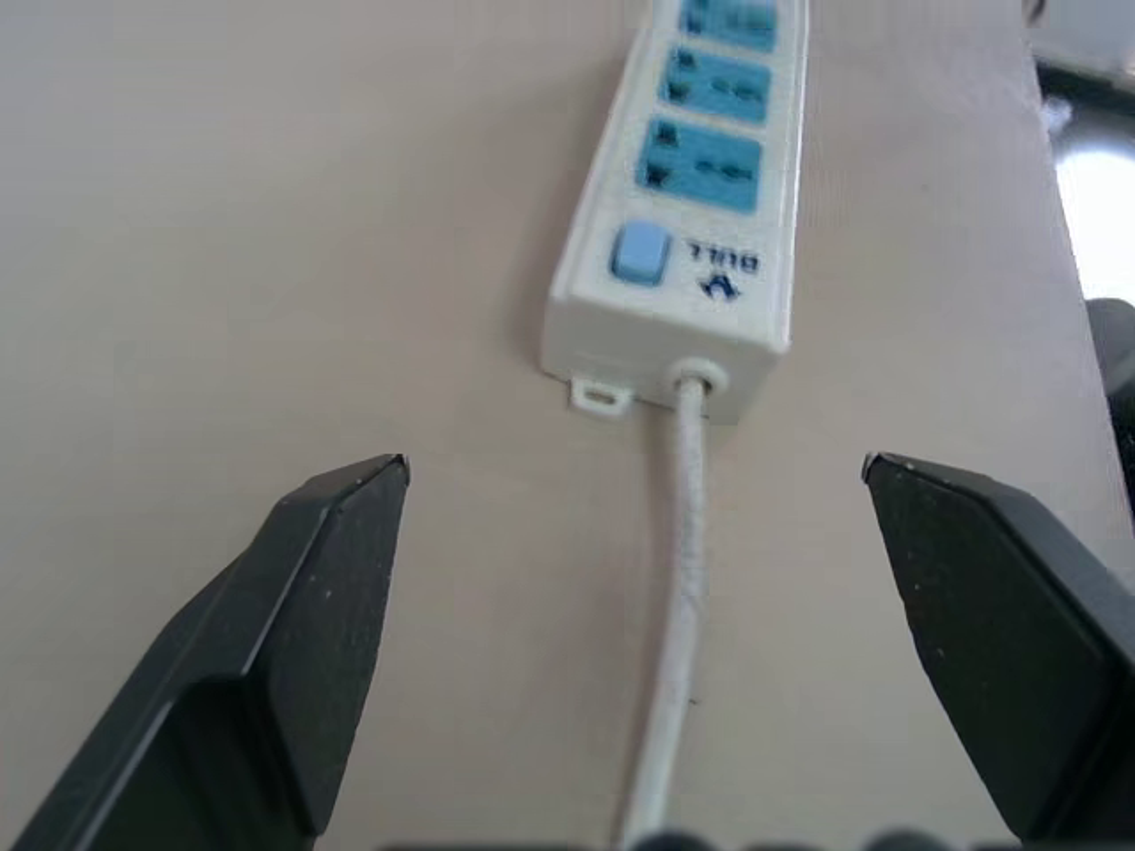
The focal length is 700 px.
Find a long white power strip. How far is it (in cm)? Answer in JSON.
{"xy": [671, 288], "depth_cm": 16.9}
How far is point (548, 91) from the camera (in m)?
0.259
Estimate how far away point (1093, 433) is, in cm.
20.9
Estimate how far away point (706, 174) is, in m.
0.192
